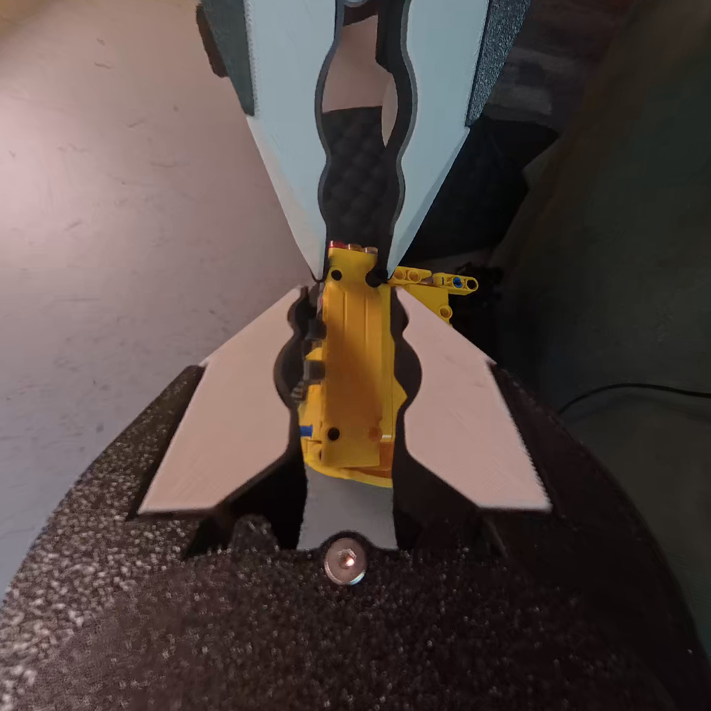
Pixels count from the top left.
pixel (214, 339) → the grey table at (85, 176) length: 13.9 cm
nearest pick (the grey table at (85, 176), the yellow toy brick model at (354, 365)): the yellow toy brick model
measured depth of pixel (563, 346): 20.6 cm
